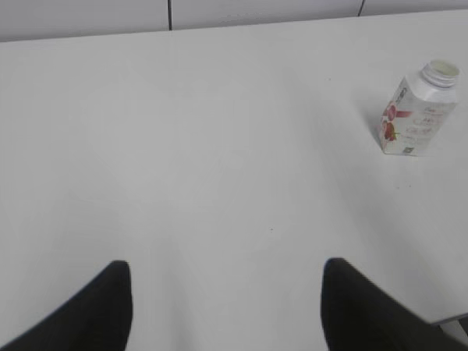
(1) Please report the left/right offset of the bottle @ <419, 111> from the gripper. Report lengths in mm. Leave out the unit. Positive means right.
Solution: 202
(2) From the tips of the fingers, how far forward along the approach axis is the bottle @ <419, 111>? Report lengths in mm. Leave out the unit.
Solution: 298
